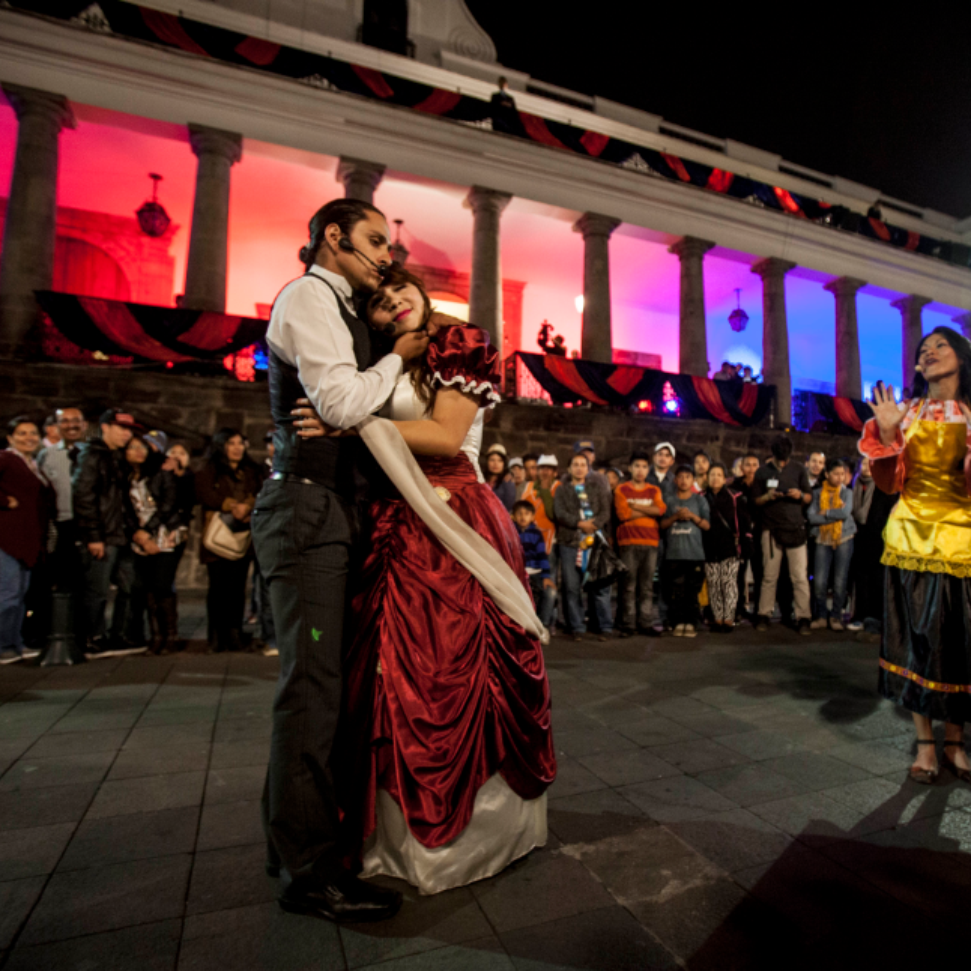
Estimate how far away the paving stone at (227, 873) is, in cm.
207.2
